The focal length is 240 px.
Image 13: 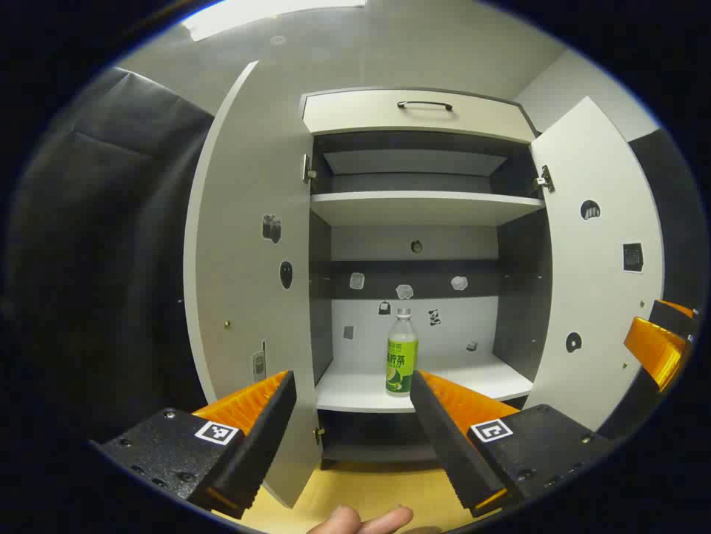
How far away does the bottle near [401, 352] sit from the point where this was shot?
407 mm or so.

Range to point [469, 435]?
It's roughly 65 mm from the lens.

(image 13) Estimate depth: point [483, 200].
Approximately 388 mm.

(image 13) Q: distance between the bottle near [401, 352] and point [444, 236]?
Looks like 386 mm.

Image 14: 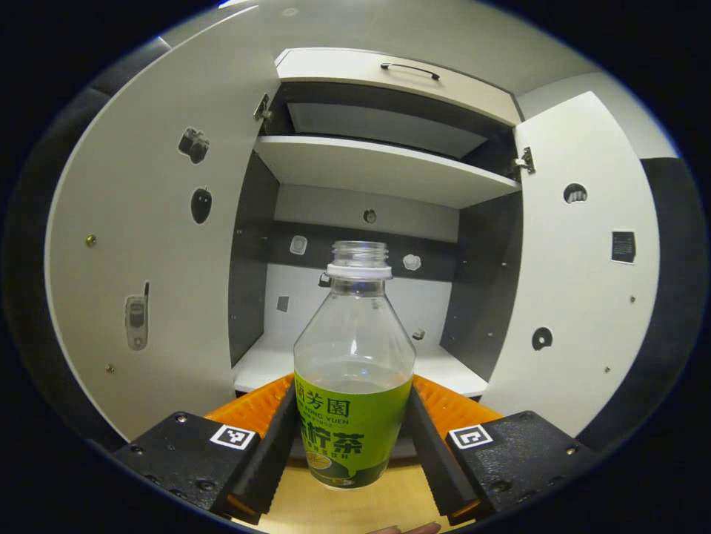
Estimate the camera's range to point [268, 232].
The depth is 514 mm.

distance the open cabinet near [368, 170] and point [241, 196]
Around 239 mm, point to point.

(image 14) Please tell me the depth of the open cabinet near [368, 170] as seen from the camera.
The camera is 421 mm from the open cabinet near [368, 170].

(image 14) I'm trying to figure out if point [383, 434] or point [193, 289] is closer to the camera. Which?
Looks like point [383, 434].

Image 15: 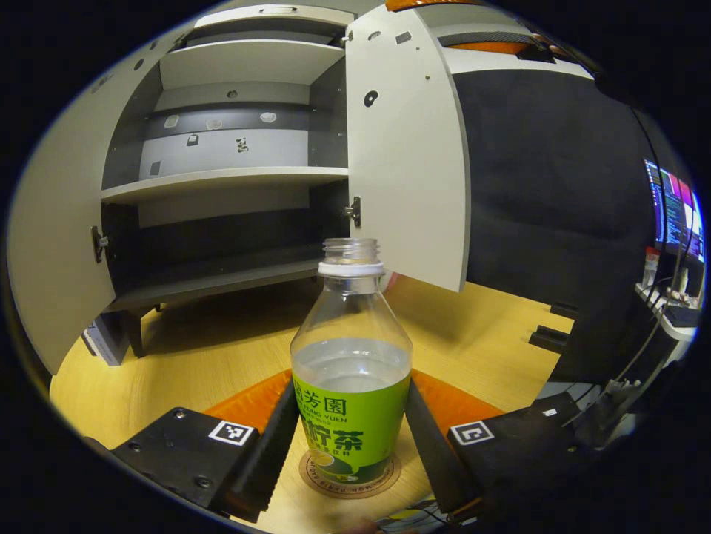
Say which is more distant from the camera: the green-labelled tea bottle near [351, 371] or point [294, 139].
I'd go with point [294, 139].

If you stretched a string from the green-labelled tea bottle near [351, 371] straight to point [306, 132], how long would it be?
Approximately 737 mm.

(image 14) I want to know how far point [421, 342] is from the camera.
Somewhere near 603 mm.

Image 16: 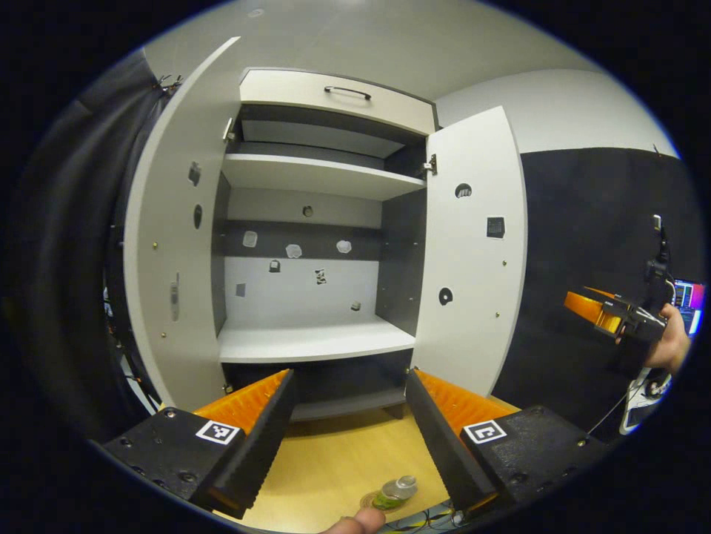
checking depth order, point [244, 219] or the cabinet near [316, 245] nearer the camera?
Point [244, 219], by the look of it.

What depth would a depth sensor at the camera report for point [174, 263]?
It's about 202 mm away.

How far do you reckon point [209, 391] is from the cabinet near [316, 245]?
About 538 mm.

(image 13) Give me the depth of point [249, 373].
About 191 mm from the camera.

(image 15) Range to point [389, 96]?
271 mm, roughly.

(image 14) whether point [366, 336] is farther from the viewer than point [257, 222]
nope

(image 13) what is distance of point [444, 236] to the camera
The depth is 625 mm.

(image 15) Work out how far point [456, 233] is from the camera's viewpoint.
Looks like 239 mm.

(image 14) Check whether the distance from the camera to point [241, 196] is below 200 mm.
nope

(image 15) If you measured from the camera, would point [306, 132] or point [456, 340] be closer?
Point [456, 340] is nearer.

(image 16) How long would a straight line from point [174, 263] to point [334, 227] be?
The distance is about 555 mm.

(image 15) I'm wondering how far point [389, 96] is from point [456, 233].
Estimated: 264 mm.

